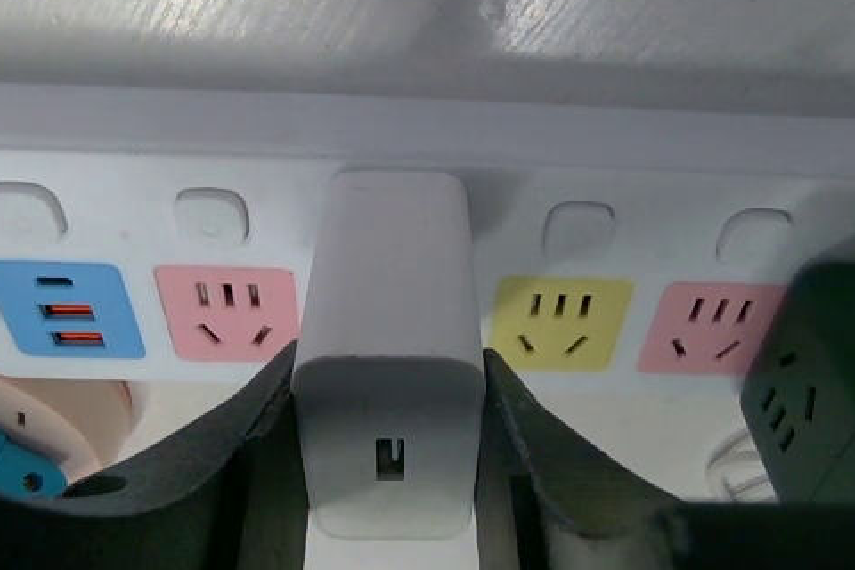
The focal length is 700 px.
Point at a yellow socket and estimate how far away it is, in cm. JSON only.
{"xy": [560, 321], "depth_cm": 17.9}
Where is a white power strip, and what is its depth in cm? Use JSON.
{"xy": [610, 139], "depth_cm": 15.5}
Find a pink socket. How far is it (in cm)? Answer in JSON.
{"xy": [225, 310], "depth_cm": 17.4}
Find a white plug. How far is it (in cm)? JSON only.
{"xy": [390, 364], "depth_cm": 11.0}
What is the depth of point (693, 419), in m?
0.256
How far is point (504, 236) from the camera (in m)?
0.160
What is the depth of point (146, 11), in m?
0.154
